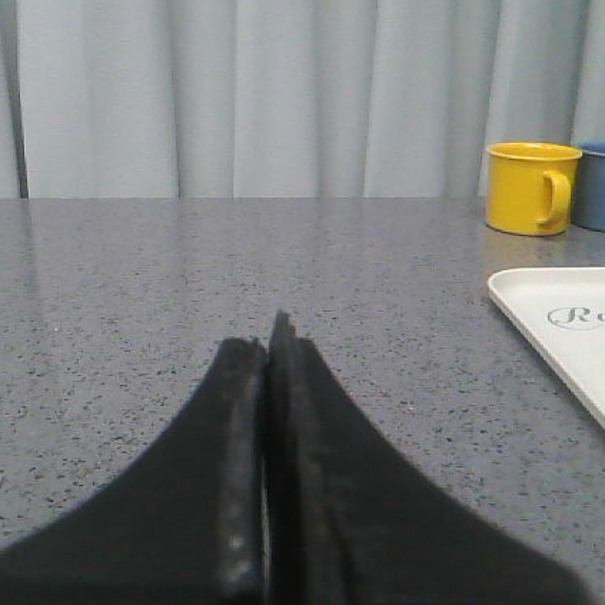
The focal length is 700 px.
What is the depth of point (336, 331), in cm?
40.6
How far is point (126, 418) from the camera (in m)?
0.32
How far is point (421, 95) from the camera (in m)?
0.69
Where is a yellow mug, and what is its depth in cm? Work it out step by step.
Location: (531, 175)
Endpoints: (490, 186), (571, 191)
Apparent size = sqrt((571 - 490)^2 + (191 - 186)^2) = 81 px
True size ≈ 6.6 cm
Distance = focal length * true size / apparent size = 700 * 6.6 / 81 = 57.0 cm
